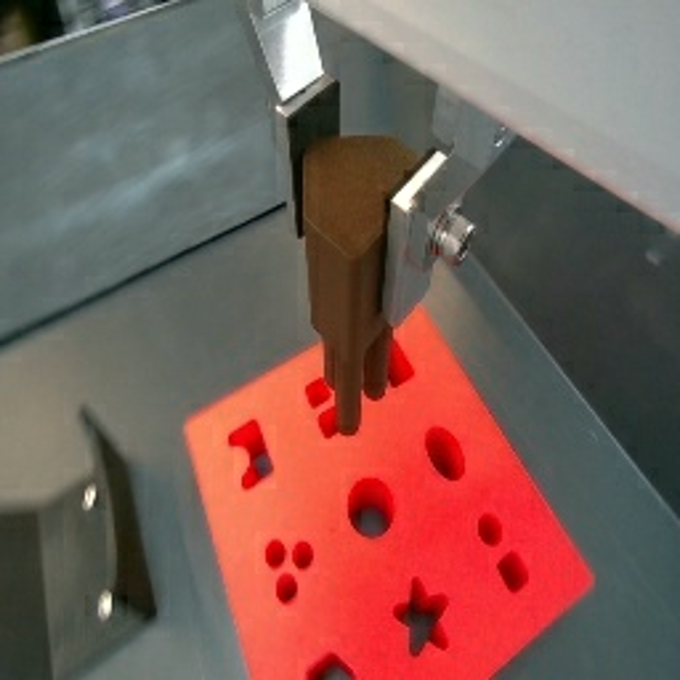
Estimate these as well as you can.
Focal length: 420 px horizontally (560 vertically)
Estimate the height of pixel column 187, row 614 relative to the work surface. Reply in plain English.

Its height is 0.0 centimeters.

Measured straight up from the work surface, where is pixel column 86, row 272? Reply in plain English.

It's 1.9 centimeters up.

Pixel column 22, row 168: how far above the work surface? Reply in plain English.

It's 9.2 centimeters up.

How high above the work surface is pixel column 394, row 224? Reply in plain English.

Its height is 27.9 centimeters.

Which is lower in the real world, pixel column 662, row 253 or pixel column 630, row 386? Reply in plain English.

It's pixel column 630, row 386.

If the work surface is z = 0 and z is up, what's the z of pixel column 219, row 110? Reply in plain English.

It's 8.1 centimeters up.

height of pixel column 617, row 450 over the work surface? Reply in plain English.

Its height is 0.0 centimeters.

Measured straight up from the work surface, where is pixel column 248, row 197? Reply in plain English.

Its height is 1.9 centimeters.

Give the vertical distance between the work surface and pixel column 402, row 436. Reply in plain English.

Its height is 5.0 centimeters.

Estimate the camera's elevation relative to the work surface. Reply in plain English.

The camera is at 35.9 centimeters.

